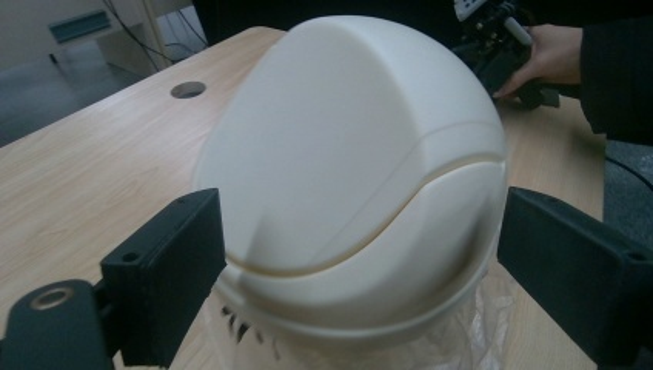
How far does the domed cream plastic bin lid at (x=350, y=178) lie from the point of view of this shot? A rough figure will do. Say it as you would aloud.
Answer:
five inches
